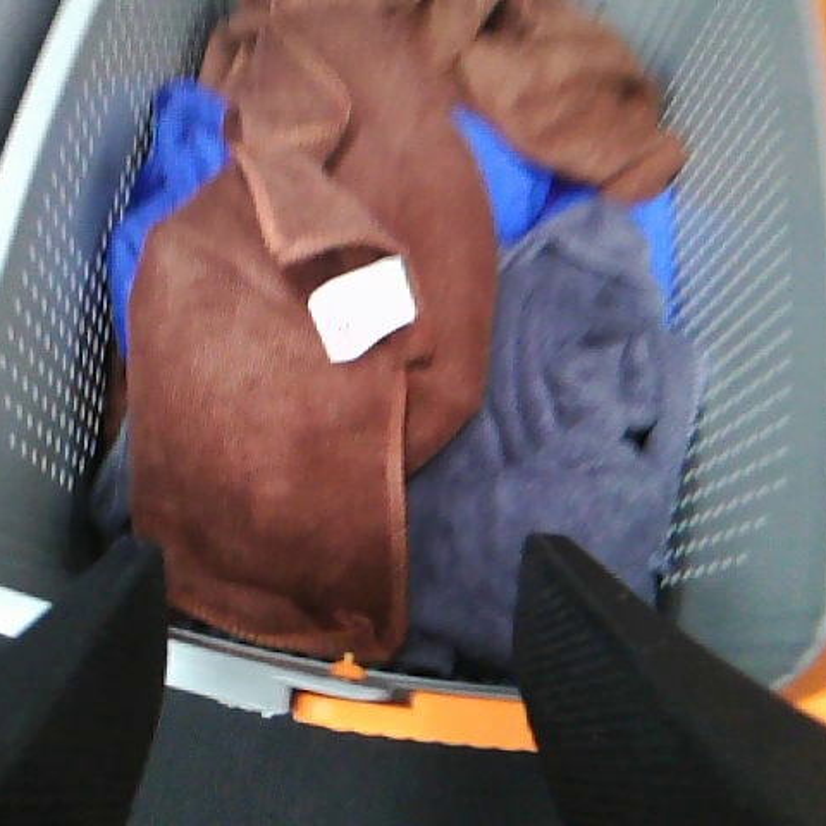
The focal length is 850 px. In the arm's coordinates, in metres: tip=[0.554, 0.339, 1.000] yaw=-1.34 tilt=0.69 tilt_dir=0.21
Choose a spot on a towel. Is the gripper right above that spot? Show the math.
Towel: pixel (291, 396)
Spot straight below the gripper: (319, 632)
Offset right in the picture ~ -0.011 m
Offset up in the picture ~ 0.081 m
Picture right, in the arm's axes = (cos(yaw), sin(yaw)) = (cos(-1.34), sin(-1.34)) = (0.229, -0.973)
Picture up, in the arm's axes = (-sin(yaw), cos(yaw)) = (0.973, 0.229)
Move = offset right * picture right + offset up * picture up = -0.011 * (0.229, -0.973) + 0.081 * (0.973, 0.229) = (0.076, 0.029) m
Goal = tip + move = (0.554, 0.339) + (0.076, 0.029) = (0.630, 0.368) m
Length of the move = sqrt(0.076**2 + 0.029**2) = 0.081 m
Lined up (within 0.02 m)? 0.081 >= 0.02, so no
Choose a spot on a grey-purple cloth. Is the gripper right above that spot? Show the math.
Grey-purple cloth: pixel (565, 448)
Spot straight below the gripper: (319, 632)
Offset right in the picture ~ 0.092 m
Offset up in the picture ~ 0.069 m
Picture right, in the arm's axes = (cos(yaw), sin(yaw)) = (cos(-1.34), sin(-1.34)) = (0.229, -0.973)
Picture up, in the arm's axes = (-sin(yaw), cos(yaw)) = (0.973, 0.229)
Move = offset right * picture right + offset up * picture up = 0.092 * (0.229, -0.973) + 0.069 * (0.973, 0.229) = (0.088, -0.074) m
Goal = tip + move = (0.554, 0.339) + (0.088, -0.074) = (0.642, 0.265) m
Length of the move = sqrt(0.088**2 + (-0.074)**2) = 0.115 m
Lined up (within 0.02 m)? 0.115 >= 0.02, so no
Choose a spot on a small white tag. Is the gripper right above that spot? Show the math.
Small white tag: pixel (362, 310)
Spot straight below the gripper: (319, 632)
Offset right in the picture ~ 0.014 m
Offset up in the picture ~ 0.106 m
Picture right, in the arm's axes = (cos(yaw), sin(yaw)) = (cos(-1.34), sin(-1.34)) = (0.229, -0.973)
Picture up, in the arm's axes = (-sin(yaw), cos(yaw)) = (0.973, 0.229)
Move = offset right * picture right + offset up * picture up = 0.014 * (0.229, -0.973) + 0.106 * (0.973, 0.229) = (0.106, 0.011) m
Goal = tip + move = (0.554, 0.339) + (0.106, 0.011) = (0.660, 0.350) m
Length of the move = sqrt(0.106**2 + 0.011**2) = 0.107 m
Lined up (within 0.02 m)? 0.107 >= 0.02, so no
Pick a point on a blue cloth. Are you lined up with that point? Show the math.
Blue cloth: pixel (178, 164)
Spot straight below the gripper: (319, 632)
Offset right in the picture ~ -0.064 m
Offset up in the picture ~ 0.200 m
Picture right, in the arm's axes = (cos(yaw), sin(yaw)) = (cos(-1.34), sin(-1.34)) = (0.229, -0.973)
Picture up, in the arm's axes = (-sin(yaw), cos(yaw)) = (0.973, 0.229)
Move = offset right * picture right + offset up * picture up = -0.064 * (0.229, -0.973) + 0.200 * (0.973, 0.229) = (0.180, 0.108) m
Goal = tip + move = (0.554, 0.339) + (0.180, 0.108) = (0.734, 0.447) m
Length of the move = sqrt(0.180**2 + 0.108**2) = 0.210 m
Lined up (within 0.02 m)? 0.210 >= 0.02, so no
